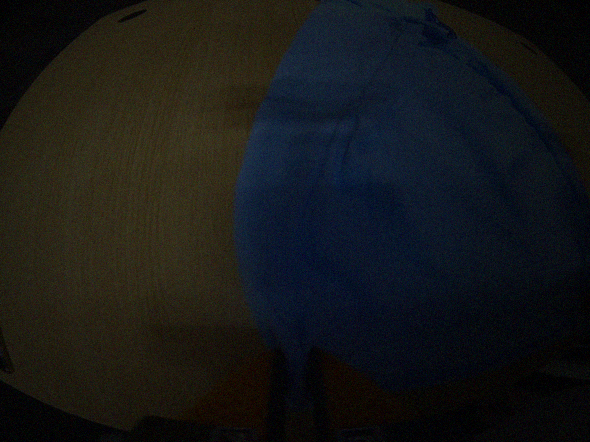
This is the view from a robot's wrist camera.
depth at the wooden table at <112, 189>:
16 centimetres.
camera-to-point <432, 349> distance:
14 centimetres.
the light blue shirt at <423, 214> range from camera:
16 centimetres.
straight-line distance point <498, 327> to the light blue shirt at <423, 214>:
12 centimetres.
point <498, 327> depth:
14 centimetres.
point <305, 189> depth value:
16 centimetres.
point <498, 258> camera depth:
16 centimetres.
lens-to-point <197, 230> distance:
15 centimetres.
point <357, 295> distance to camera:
15 centimetres.
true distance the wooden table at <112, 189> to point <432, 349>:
25 centimetres.
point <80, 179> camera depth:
16 centimetres.
